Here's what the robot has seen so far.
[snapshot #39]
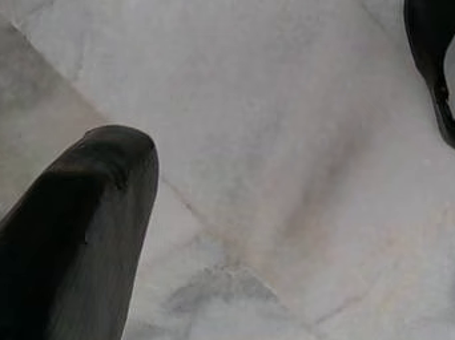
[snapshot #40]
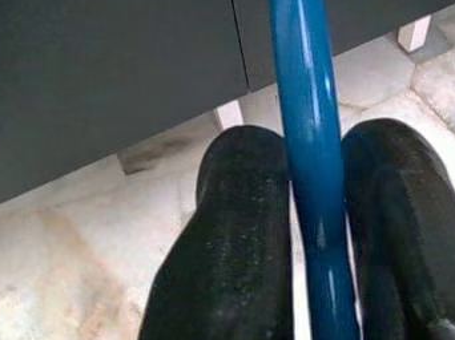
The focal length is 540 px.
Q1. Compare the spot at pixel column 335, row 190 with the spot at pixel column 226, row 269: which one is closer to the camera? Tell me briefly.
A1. The nearer one is the spot at pixel column 226, row 269.

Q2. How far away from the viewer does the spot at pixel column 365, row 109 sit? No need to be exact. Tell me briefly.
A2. It's about 94 cm away.

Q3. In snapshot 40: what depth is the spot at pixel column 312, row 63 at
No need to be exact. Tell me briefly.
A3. Its depth is about 9 cm.

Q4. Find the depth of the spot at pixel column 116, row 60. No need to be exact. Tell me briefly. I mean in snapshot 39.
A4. Around 64 cm.

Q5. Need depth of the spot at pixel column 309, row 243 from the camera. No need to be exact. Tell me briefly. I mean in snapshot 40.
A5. 9 cm.

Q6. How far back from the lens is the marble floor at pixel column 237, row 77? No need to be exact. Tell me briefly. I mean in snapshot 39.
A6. Looks like 61 cm.

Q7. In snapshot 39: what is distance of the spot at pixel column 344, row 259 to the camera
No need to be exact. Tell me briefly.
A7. Estimated at 65 cm.

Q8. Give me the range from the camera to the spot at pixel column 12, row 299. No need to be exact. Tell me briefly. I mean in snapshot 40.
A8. Looks like 88 cm.

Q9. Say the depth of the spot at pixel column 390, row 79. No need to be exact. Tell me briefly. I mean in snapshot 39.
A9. The depth is 58 cm.

